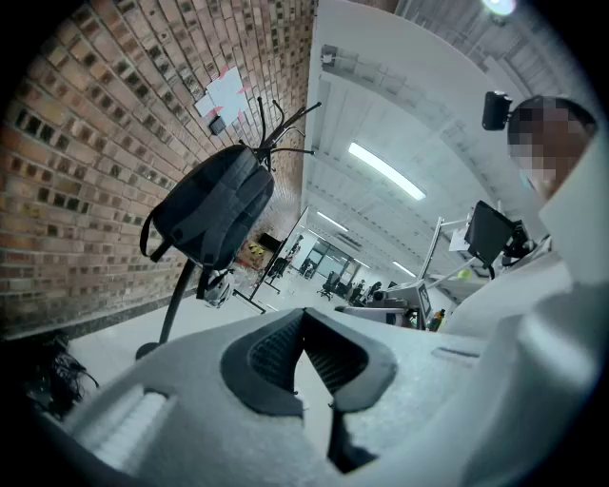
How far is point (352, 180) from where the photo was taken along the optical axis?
2608mm

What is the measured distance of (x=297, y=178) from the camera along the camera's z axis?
8.560ft

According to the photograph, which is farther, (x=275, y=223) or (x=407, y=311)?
(x=275, y=223)

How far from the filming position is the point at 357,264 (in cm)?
475.2

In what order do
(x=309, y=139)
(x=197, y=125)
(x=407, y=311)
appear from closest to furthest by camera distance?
(x=407, y=311)
(x=197, y=125)
(x=309, y=139)

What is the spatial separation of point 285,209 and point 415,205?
268.6 centimetres

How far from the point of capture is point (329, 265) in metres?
4.72

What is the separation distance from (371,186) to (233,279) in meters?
2.80

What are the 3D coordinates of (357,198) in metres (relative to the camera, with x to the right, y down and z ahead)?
(1.240, -1.056, 3.241)

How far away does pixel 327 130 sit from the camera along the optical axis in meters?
1.93

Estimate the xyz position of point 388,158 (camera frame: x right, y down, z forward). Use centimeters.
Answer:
(123.4, -124.9, 177.8)

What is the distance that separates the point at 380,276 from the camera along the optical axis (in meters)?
4.52

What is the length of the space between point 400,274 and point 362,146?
14.789 feet

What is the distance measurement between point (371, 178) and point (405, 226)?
153.5 cm

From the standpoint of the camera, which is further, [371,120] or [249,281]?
[249,281]

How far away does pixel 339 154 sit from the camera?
2331mm

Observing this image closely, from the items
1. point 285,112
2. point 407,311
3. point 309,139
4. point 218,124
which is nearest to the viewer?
point 407,311

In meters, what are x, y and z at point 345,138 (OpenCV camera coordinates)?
(0.628, -1.617, 1.901)

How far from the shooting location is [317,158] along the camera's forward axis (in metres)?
2.52

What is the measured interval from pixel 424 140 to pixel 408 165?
0.49 m

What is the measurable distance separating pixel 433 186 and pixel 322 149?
79.21 inches

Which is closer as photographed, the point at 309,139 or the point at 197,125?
the point at 197,125

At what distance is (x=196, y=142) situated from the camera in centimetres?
56.2
